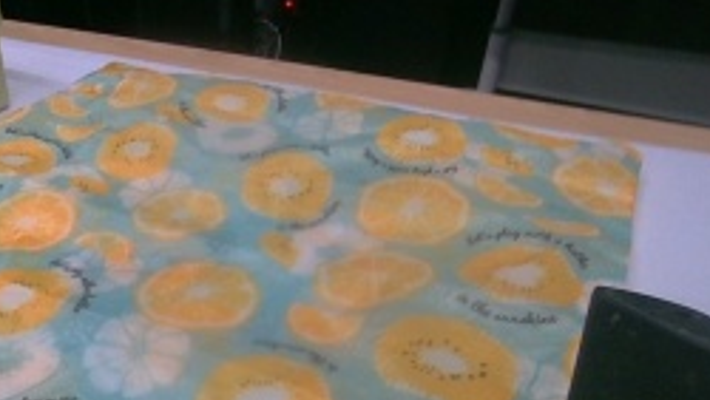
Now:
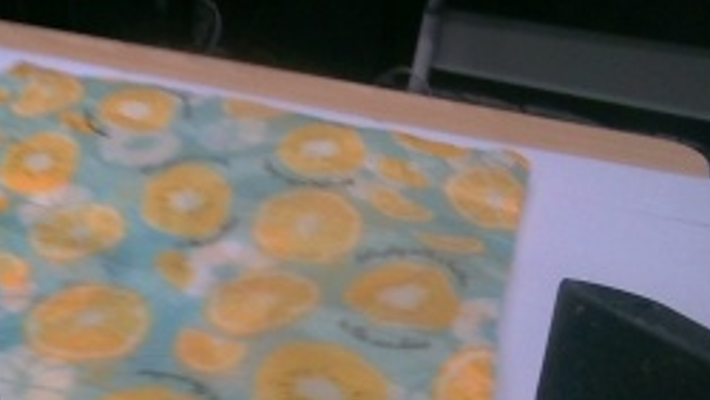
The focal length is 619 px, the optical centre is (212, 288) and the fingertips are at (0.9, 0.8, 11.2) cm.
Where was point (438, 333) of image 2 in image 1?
[563, 310]
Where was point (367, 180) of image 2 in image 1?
[471, 167]
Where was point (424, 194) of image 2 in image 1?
[531, 182]
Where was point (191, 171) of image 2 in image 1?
[290, 159]
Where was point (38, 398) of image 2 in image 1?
[155, 363]
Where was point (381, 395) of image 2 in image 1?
[509, 367]
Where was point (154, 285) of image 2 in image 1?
[261, 263]
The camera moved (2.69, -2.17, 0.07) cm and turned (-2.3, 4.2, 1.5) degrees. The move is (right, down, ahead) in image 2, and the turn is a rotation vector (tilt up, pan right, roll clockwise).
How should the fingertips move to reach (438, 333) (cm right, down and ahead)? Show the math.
Same point in image 1: (563, 310)
Lens distortion: small
Corrected for the turn = (563, 310) rotated by (2.3, -4.2, -1.5) degrees = (505, 277)
Shift in x = 505 - 438 = 67 px
Pixels from centre = 505 - 212 = 293 px
Depth = (focal length × move right - pixels from centre × move ahead) / shift = (619 × 2.69 - 293 × 0.07) / 67 = (1665.11 - 20.51) / 67 = 1644.6 / 67 = 24.5 cm
Right of the camera = (x - centre x) × depth / focal length = (438 - 212) × 24.5 / 619 = 8.9 cm
Down from the camera = (y - centre y) × depth / focal length = (333 - 288) × 24.5 / 619 = 1.8 cm
From the fingertips = (right, down, depth) - fingertips = (8.9, 1.8, 24.5) - (0.9, 0.8, 11.2) = (8.0, 1.0, 13.3) cm
Between the fingers? no
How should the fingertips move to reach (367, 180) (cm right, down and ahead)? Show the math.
Same point in image 1: (471, 167)
Lens distortion: small
Corrected for the turn = (471, 167) rotated by (2.3, -4.2, -1.5) degrees = (418, 139)
Shift in x = 418 - 367 = 51 px
Pixels from centre = 418 - 212 = 206 px
Depth = (focal length × move right - pixels from centre × move ahead) / shift = (619 × 2.69 - 206 × 0.07) / 51 = (1665.11 - 14.42) / 51 = 1650.69 / 51 = 32.4 cm
Right of the camera = (x - centre x) × depth / focal length = (367 - 212) × 32.4 / 619 = 8.1 cm
Down from the camera = (y - centre y) × depth / focal length = (180 - 288) × 32.4 / 619 = -5.7 cm
From the fingertips = (right, down, depth) - fingertips = (8.1, -5.7, 32.4) - (0.9, 0.8, 11.2) = (7.2, -6.5, 21.2) cm
Between the fingers? no
